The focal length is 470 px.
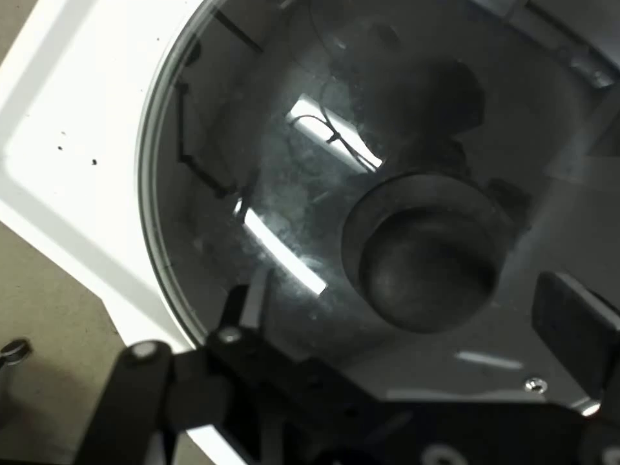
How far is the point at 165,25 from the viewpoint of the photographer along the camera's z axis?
30.0 centimetres

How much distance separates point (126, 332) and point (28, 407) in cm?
143.5

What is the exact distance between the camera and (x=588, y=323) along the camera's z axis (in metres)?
0.130

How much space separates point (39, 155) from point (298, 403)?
0.334 m

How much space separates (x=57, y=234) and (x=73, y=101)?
0.098 meters

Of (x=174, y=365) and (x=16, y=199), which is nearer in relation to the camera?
(x=174, y=365)

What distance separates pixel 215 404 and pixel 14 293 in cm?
152.1

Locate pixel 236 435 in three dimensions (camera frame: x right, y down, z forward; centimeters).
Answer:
(-1.7, 4.8, 11.2)

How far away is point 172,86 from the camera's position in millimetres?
204

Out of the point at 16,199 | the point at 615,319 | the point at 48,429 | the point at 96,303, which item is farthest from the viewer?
the point at 48,429

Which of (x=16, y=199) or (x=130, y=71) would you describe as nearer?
(x=130, y=71)

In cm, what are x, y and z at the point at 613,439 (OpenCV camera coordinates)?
(4.9, 3.3, 7.5)

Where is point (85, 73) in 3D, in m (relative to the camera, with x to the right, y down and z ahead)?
(-0.150, -0.106, 0.318)

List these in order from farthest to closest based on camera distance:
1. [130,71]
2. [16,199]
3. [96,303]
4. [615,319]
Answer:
[96,303] → [16,199] → [130,71] → [615,319]

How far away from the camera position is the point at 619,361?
0.102 m

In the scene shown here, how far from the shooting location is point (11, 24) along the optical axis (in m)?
1.094

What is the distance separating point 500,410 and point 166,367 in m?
0.069

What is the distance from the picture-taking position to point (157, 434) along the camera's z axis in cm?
8.6

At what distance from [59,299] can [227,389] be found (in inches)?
57.03

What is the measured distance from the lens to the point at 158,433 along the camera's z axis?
0.285 ft

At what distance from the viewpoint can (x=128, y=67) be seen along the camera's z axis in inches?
12.32

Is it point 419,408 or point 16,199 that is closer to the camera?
point 419,408

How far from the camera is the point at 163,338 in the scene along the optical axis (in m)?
0.374
